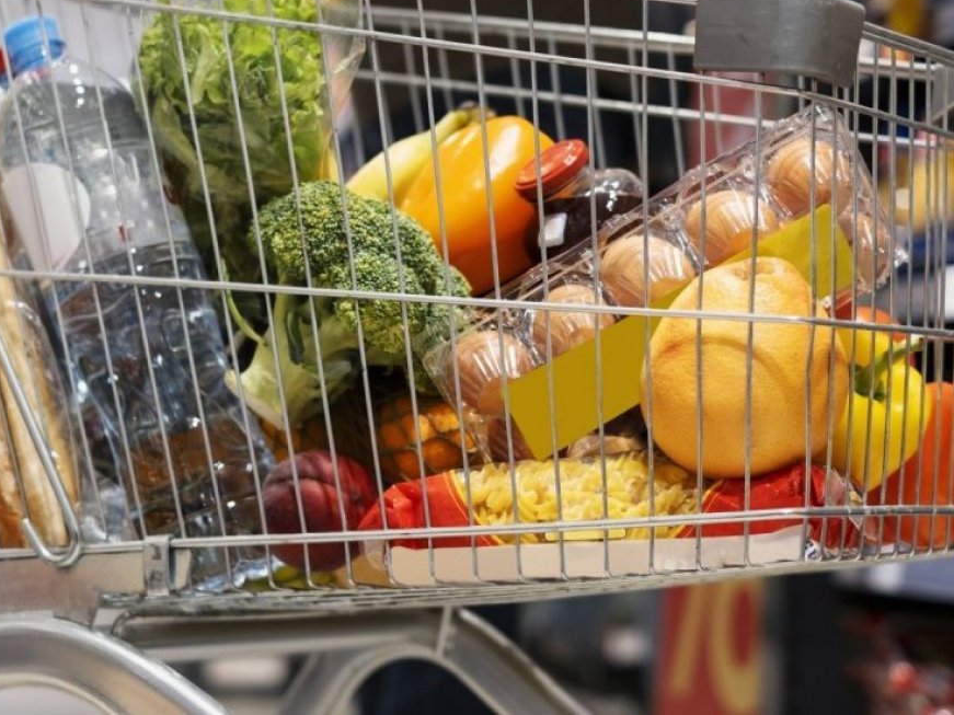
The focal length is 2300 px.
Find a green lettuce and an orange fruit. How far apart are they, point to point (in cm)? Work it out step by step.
Green lettuce: at (236, 114), depth: about 138.6 cm
Orange fruit: at (744, 373), depth: about 132.9 cm
Offset across the image: about 33.6 cm
Depth offset = 138.6 - 132.9 = 5.7 cm
Straight-line distance = sqrt(offset across the image^2 + depth offset^2) = sqrt(33.6^2 + 5.7^2) = 34.1 cm
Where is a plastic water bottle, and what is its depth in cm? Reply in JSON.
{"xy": [122, 323], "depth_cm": 143.1}
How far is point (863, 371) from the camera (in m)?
1.398
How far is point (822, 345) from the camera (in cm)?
136.0
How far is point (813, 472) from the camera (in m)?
1.356
